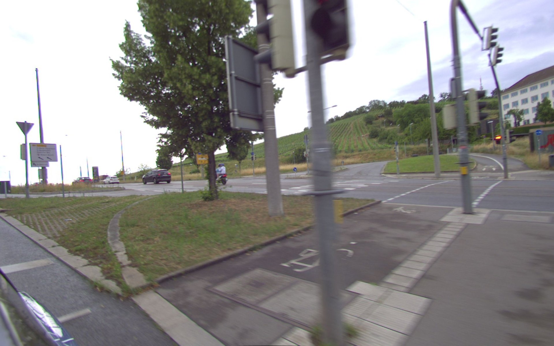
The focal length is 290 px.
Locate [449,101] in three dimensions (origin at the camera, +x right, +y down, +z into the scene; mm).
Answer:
(4517, -1753, 7344)

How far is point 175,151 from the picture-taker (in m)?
10.7

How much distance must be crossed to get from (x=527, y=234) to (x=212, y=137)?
25.9 ft

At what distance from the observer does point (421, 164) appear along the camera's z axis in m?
32.5

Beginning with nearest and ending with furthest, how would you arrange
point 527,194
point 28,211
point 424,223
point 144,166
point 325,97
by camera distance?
1. point 325,97
2. point 424,223
3. point 527,194
4. point 28,211
5. point 144,166

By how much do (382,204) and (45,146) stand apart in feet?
108

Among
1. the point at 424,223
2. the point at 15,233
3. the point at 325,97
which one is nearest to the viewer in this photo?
the point at 325,97

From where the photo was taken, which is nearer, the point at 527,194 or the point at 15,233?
the point at 15,233

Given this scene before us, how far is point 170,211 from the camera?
9063mm

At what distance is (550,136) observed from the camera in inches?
1214

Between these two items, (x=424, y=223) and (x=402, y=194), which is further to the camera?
(x=402, y=194)

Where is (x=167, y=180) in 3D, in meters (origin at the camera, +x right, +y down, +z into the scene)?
(-11.27, 0.90, 30.74)

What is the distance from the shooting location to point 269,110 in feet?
25.3

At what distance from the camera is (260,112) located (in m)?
7.94

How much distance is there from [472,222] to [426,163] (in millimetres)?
30046

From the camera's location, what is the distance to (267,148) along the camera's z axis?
25.5 feet

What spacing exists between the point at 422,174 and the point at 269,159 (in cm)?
2100

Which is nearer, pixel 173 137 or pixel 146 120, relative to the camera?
pixel 146 120

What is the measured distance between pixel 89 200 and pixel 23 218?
4.61 m

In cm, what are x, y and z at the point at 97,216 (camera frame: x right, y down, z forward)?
(-559, 138, 918)

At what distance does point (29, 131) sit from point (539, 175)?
30.7 meters

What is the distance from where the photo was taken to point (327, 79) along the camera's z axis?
227 centimetres

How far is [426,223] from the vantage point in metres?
6.18
